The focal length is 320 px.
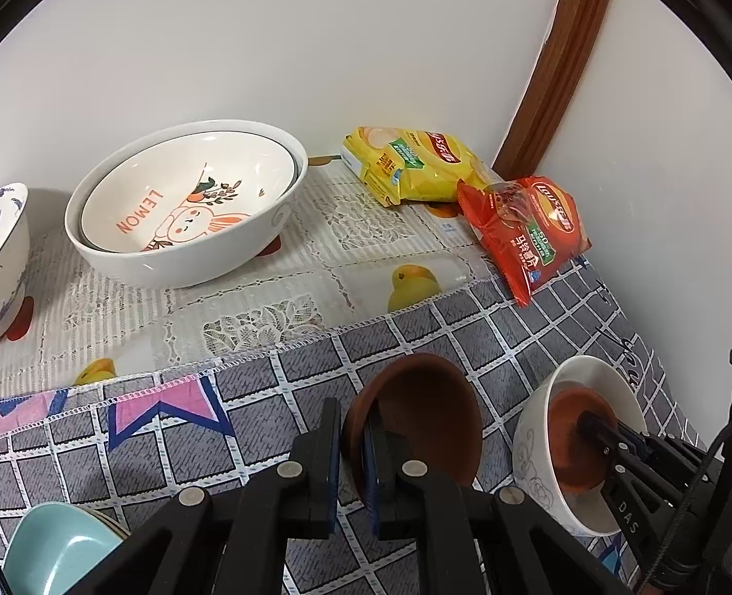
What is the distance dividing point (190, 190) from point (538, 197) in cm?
34.8

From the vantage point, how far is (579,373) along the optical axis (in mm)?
179

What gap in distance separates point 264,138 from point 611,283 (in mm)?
559

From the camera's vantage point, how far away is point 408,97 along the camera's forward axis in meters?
0.357

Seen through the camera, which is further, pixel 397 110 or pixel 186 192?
pixel 397 110

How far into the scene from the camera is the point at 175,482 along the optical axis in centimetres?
12.6

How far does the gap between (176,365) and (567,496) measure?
0.902 feet

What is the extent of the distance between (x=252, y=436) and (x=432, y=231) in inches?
9.76

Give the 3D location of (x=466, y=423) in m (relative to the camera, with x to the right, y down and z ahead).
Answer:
(0.047, 0.056, 0.130)

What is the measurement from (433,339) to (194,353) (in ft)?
0.533

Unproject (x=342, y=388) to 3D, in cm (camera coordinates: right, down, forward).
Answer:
(-1.4, 5.5, 18.6)

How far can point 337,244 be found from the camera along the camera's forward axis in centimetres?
26.8

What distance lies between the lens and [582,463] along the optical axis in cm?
14.7

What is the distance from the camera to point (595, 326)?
28.4 centimetres

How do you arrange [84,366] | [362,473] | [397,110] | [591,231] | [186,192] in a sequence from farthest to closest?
1. [591,231]
2. [397,110]
3. [186,192]
4. [84,366]
5. [362,473]

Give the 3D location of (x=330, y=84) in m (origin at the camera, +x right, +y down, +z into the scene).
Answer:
(-0.036, -0.245, 0.301)

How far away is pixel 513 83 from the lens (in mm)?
398

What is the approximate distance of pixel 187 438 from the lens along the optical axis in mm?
144

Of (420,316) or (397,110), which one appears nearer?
(420,316)

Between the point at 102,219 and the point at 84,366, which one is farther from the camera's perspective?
the point at 102,219

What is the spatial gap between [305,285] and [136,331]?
0.128m

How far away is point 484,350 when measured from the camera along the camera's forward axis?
227 mm

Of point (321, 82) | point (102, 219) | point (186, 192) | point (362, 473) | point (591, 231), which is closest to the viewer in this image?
point (362, 473)
